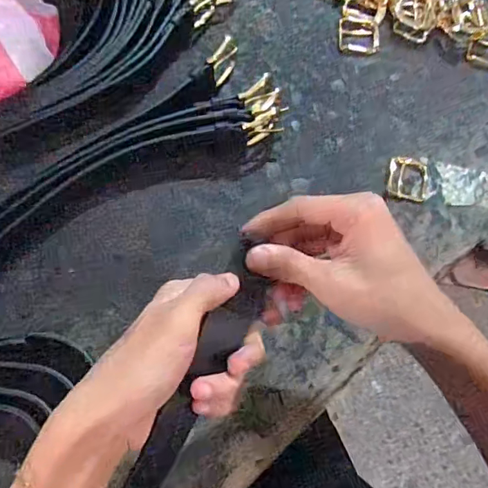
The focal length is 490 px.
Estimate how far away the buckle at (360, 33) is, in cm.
51.8
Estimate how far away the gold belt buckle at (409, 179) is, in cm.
46.1
